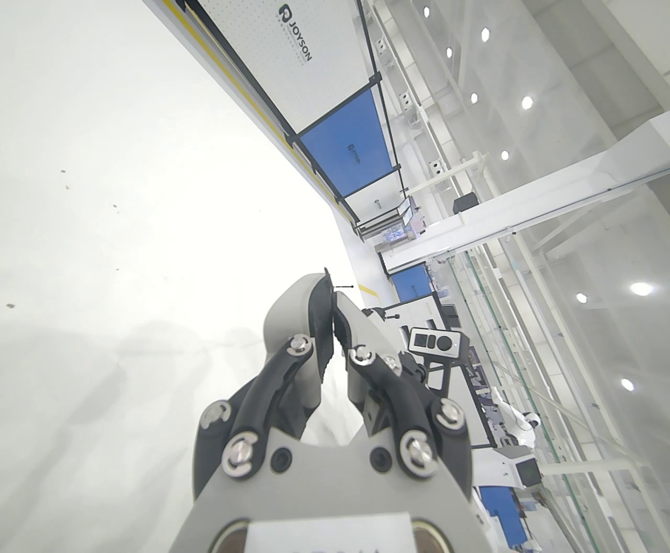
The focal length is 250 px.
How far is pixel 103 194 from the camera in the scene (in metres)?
0.164

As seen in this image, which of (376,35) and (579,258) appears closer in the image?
(579,258)

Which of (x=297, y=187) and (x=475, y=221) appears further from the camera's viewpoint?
(x=475, y=221)

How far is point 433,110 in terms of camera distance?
466.2 cm

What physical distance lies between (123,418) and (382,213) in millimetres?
4529

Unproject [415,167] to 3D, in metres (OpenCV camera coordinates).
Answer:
(1.675, -2.432, 4.600)

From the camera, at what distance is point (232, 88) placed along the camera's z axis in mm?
1490

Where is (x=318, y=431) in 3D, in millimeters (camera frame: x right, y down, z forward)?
(-15, 176, 299)

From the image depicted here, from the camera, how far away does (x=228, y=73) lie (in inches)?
58.38

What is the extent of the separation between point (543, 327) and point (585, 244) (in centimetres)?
154.0

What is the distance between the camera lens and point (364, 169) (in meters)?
3.040

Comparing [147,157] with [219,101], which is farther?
[219,101]

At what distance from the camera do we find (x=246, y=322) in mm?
251

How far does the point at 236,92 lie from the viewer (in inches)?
59.83

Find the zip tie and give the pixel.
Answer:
(343,286)

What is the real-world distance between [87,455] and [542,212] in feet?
12.871

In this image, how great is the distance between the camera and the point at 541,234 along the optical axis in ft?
12.923

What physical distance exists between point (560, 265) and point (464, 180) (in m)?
2.272
